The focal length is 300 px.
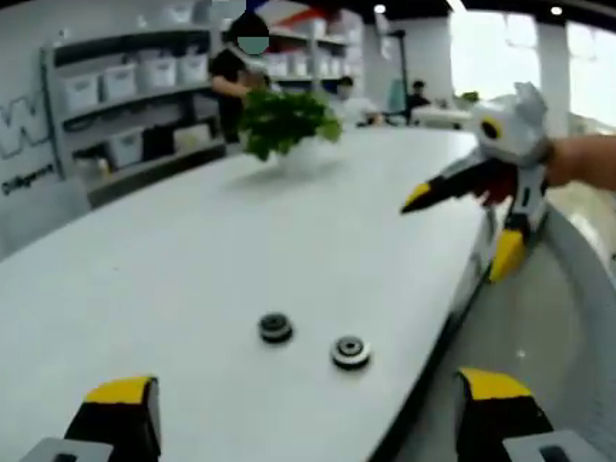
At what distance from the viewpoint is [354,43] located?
397.3 centimetres

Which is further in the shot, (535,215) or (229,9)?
(229,9)

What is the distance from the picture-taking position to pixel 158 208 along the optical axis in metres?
0.870

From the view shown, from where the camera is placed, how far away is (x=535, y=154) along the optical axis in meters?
0.229

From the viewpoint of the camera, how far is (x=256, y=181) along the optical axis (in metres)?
0.990

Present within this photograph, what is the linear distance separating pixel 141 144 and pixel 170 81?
555 mm

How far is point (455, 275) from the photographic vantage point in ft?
1.409

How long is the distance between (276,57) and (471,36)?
3.511 meters

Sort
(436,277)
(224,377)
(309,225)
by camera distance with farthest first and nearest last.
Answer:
(309,225)
(436,277)
(224,377)

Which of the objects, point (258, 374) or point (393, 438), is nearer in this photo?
point (393, 438)

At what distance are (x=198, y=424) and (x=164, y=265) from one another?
37.1 cm

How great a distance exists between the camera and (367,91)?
16.540 ft

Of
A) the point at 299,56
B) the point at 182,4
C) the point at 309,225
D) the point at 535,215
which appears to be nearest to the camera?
the point at 535,215

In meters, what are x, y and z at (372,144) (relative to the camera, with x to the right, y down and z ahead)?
(0.306, -0.415, 1.387)

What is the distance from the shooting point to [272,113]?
2.878 ft

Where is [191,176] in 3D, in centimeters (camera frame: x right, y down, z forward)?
(-49.1, -23.0, 119.9)

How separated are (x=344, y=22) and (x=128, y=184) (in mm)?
3684

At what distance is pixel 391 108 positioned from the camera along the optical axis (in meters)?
2.019

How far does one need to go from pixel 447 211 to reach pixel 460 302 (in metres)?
0.315

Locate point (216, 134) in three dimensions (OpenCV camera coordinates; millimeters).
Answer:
(-907, -973, 2834)

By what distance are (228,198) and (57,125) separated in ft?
5.388

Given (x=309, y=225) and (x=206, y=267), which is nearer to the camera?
(x=206, y=267)

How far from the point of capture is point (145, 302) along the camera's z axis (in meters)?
0.443
